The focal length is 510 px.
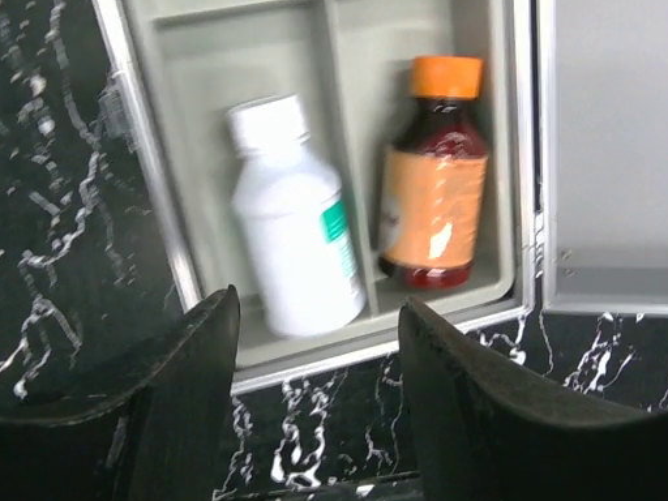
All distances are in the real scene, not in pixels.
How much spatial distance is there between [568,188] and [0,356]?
0.345 metres

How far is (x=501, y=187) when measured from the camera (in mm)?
228

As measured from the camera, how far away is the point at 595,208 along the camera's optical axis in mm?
253

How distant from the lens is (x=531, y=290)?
24.5 centimetres

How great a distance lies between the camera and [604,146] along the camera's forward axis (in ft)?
0.794

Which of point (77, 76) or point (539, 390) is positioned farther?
point (77, 76)

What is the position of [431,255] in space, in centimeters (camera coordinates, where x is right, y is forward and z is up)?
(4.3, 22.6, -0.2)

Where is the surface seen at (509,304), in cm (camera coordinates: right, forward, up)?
(8.5, 25.1, -2.6)

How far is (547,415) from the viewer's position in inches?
2.54

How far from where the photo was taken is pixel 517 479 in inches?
2.42

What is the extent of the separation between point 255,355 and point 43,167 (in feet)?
0.557

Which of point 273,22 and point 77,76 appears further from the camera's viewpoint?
point 77,76

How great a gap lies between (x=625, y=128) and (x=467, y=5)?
3.68 inches

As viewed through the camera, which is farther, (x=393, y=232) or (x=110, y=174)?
(x=110, y=174)

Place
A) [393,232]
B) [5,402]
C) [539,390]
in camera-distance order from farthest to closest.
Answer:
[5,402] > [393,232] > [539,390]

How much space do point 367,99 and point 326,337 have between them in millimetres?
109

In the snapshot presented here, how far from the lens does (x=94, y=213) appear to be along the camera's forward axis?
30.0 centimetres

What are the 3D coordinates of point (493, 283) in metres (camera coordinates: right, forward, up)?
(0.077, 0.248, -0.016)

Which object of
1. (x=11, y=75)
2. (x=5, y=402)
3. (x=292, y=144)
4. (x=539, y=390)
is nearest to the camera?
(x=539, y=390)

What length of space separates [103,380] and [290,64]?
0.568 feet

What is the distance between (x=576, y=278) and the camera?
0.257 m

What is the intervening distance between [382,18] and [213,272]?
5.22 inches

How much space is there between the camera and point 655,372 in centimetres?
45.9
